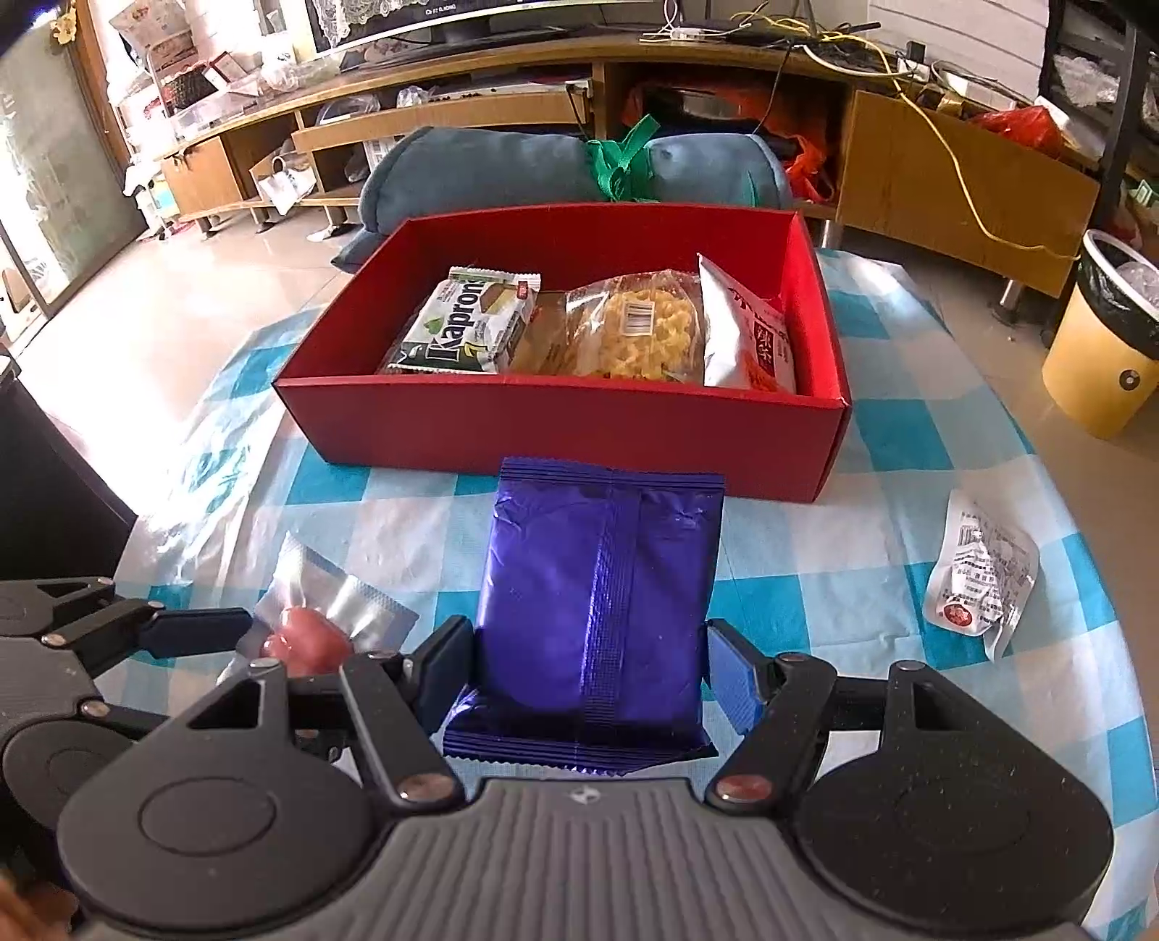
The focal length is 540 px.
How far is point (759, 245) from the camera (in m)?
0.308
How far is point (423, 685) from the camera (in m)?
0.097
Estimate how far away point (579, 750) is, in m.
0.125
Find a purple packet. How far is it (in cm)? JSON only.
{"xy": [601, 563], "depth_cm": 14.4}
